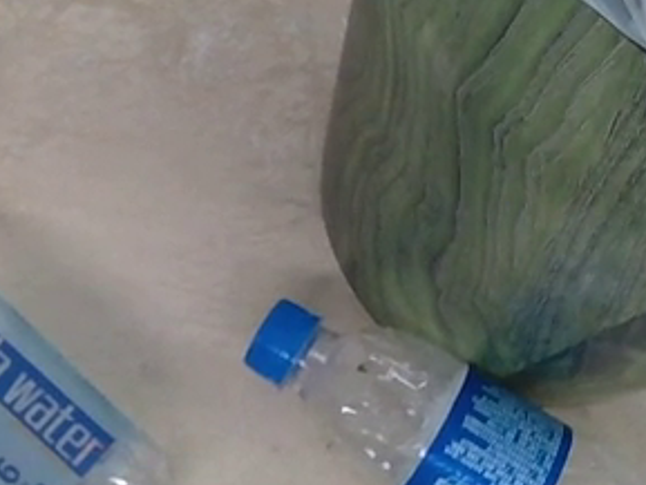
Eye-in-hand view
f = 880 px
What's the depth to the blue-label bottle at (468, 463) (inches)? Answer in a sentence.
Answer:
Seen from the camera, the blue-label bottle at (468, 463) lies at a depth of 11.7 inches.
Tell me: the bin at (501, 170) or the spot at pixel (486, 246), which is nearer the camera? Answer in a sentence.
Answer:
Between the bin at (501, 170) and the spot at pixel (486, 246), the one that comes first in depth is the bin at (501, 170).
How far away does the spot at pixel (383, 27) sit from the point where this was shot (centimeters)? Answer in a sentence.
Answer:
Seen from the camera, the spot at pixel (383, 27) lies at a depth of 23.3 centimeters.
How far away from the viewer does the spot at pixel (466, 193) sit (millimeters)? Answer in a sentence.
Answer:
The estimated depth of the spot at pixel (466, 193) from the camera is 231 millimeters.
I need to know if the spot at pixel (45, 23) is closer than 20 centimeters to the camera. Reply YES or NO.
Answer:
NO
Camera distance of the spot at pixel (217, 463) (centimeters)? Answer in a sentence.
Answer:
Looking through the camera, the spot at pixel (217, 463) is about 33.6 centimeters away.
